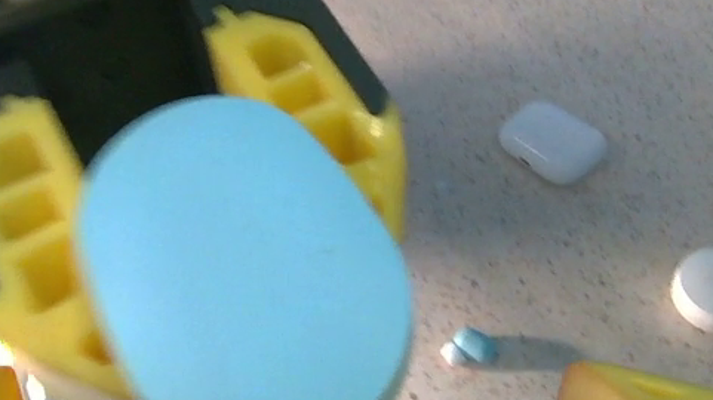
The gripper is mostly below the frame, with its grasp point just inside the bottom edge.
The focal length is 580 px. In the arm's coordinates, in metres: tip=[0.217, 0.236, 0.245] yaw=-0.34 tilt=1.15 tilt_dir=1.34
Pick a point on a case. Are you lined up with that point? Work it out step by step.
Case: pixel (248, 277)
Where the gripper would land if lowered straight down: (287, 394)
Offset right in the picture ≈ 0.000 m
Offset up in the picture ≈ 0.008 m
Picture right, in the arm's axes = (cos(yaw), sin(yaw)) = (cos(-0.34), sin(-0.34)) = (0.943, -0.333)
Picture up, in the arm's axes = (-sin(yaw), cos(yaw)) = (0.333, 0.943)
Move = offset right × picture right + offset up × picture up = 0.000 × (0.943, -0.333) + 0.008 × (0.333, 0.943) = (0.003, 0.008) m
Goal = tip + move = (0.217, 0.236) + (0.003, 0.008) = (0.220, 0.244) m
Distance to move = √(0.003² + 0.008²) = 0.009 m
Lined up (within 0.02 m)? 0.009 < 0.02, so yes
